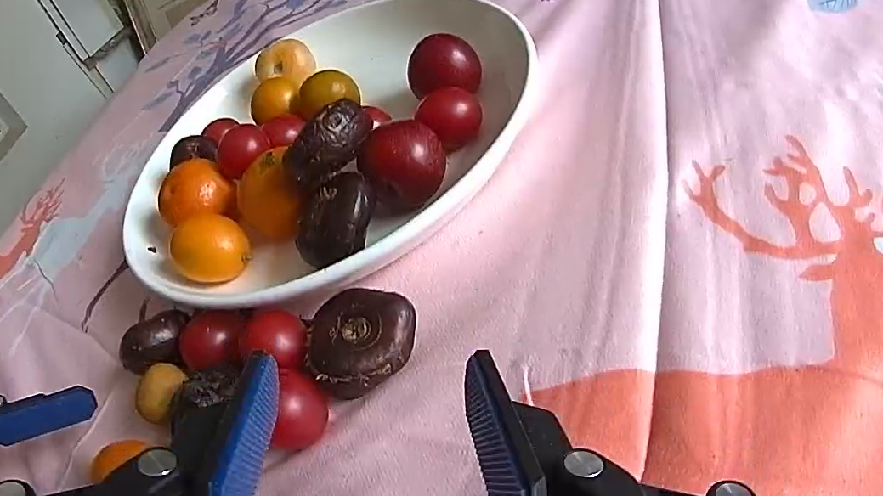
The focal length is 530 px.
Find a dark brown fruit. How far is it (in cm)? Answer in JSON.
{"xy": [362, 334], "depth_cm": 19.0}
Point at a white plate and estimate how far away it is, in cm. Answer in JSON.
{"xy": [371, 38], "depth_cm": 36.1}
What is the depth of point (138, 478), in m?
0.072
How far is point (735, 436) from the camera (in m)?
0.119
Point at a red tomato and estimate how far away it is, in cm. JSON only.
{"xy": [301, 414], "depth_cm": 17.6}
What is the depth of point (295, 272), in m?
0.240
